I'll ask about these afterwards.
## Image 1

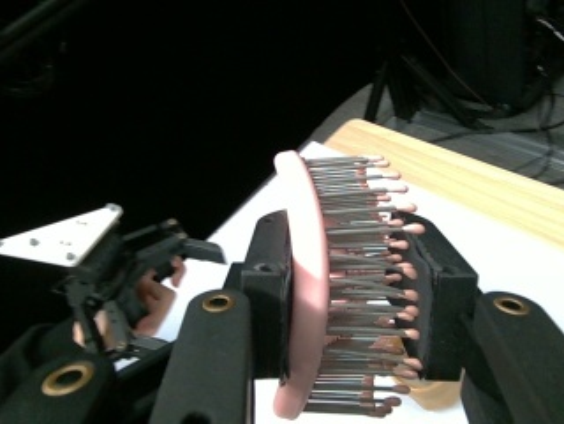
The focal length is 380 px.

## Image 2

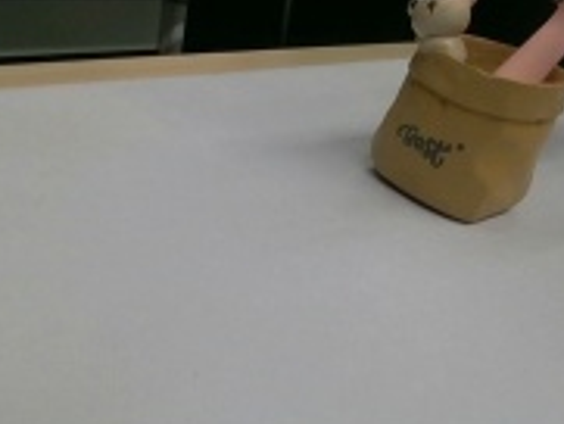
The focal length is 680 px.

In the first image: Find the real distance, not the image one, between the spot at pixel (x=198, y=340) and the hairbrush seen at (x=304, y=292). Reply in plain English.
Roughly 2.6cm.
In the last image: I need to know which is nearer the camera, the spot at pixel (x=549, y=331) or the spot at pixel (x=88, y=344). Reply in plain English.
Closer: the spot at pixel (x=88, y=344)
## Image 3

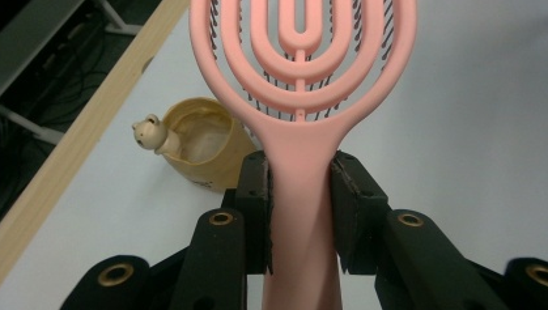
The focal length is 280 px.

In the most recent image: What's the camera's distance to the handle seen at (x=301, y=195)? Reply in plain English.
That's 8.1cm.
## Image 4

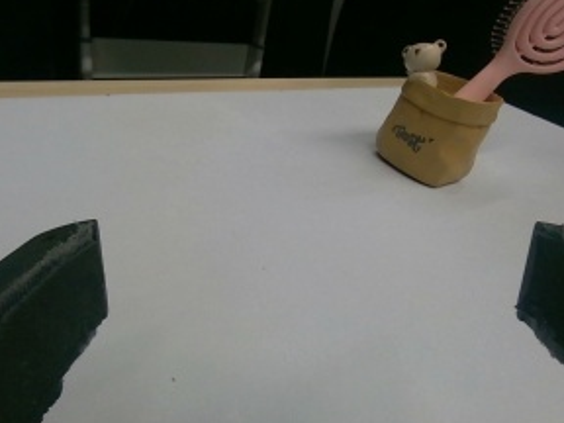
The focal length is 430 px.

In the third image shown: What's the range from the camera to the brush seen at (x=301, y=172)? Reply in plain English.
8.2cm or so.
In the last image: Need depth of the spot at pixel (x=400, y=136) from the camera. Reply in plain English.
I'd say 35.9cm.
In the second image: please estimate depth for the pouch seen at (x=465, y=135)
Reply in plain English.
It's 34.3cm away.
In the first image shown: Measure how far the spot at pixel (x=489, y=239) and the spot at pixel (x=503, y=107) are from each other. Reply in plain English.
I'd say 123.9cm.
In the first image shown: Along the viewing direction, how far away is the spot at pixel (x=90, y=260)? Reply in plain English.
31.6cm or so.
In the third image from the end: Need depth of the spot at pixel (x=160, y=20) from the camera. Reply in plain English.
Estimated at 196.2cm.
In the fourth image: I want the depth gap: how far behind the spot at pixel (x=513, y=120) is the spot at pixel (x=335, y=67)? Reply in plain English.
131.5cm behind.
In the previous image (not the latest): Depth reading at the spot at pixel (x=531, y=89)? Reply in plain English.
Approximately 27.6cm.
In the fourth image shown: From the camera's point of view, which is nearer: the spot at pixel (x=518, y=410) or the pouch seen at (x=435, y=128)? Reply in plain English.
The closer one is the spot at pixel (x=518, y=410).
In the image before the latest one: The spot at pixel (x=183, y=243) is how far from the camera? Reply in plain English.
The camera is 28.8cm from the spot at pixel (x=183, y=243).
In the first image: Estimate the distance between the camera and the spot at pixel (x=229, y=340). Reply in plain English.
6.1cm from the camera.
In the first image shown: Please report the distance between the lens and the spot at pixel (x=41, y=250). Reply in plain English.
30.4cm or so.
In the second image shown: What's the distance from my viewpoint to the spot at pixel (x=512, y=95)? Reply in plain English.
It's 33.0cm away.
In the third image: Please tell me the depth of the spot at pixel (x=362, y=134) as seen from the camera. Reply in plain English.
29.6cm or so.
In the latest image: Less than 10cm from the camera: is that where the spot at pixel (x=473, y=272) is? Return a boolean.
False
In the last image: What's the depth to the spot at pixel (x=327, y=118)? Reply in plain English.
Approximately 45.6cm.
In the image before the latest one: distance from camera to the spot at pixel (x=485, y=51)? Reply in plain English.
It's about 30.6cm away.
